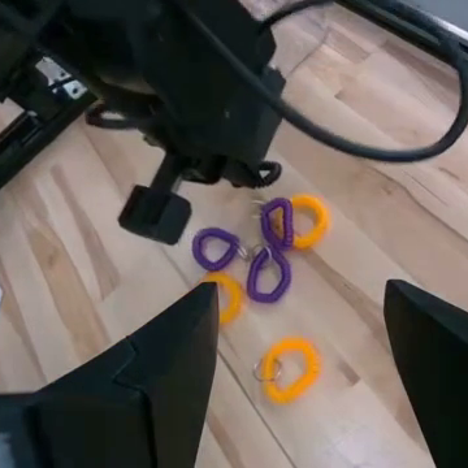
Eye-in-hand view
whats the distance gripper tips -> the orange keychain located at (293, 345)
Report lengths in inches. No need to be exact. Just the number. 11
